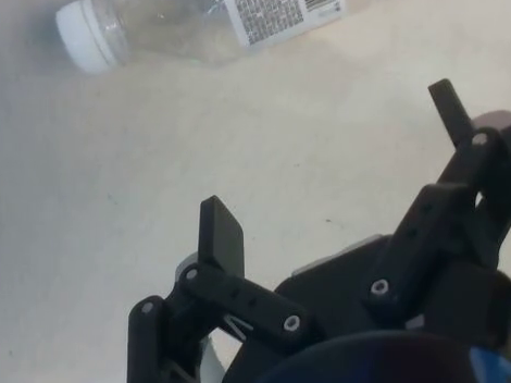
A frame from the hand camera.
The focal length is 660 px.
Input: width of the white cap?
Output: 2.6 cm.
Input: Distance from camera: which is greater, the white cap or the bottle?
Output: The bottle.
